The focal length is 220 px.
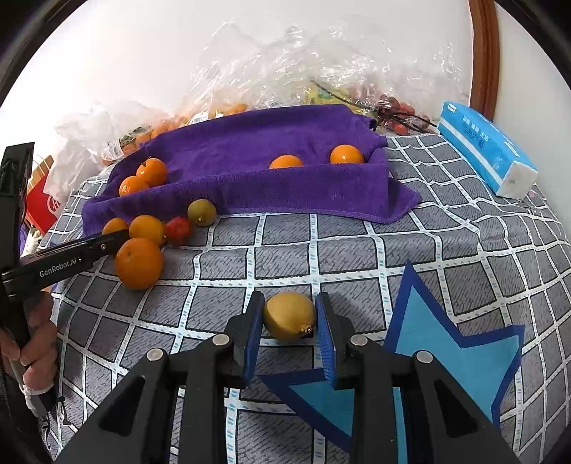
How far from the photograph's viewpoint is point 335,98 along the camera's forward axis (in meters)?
0.301

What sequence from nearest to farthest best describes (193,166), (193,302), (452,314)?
(452,314) → (193,302) → (193,166)

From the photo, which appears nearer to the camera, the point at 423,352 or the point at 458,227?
the point at 423,352

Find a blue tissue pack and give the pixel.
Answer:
[485,157]

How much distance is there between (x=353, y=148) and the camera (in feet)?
0.614

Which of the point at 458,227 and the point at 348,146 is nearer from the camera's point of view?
the point at 458,227

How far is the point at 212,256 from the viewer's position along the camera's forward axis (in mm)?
156

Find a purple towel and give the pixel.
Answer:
[249,178]

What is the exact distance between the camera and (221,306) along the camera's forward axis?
5.13 inches

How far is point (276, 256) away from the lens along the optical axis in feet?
0.475

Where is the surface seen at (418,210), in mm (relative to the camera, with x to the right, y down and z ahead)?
(111, -28, 166)

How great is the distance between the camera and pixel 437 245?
12.3 cm

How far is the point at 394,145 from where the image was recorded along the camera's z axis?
252 mm

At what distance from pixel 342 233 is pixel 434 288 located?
76 millimetres

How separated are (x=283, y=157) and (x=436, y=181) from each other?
6.62 inches

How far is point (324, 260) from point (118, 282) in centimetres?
17.7

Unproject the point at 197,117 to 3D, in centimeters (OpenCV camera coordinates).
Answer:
(-18.3, -25.0, 35.8)

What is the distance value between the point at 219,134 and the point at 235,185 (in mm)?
204

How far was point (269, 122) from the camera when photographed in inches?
12.03
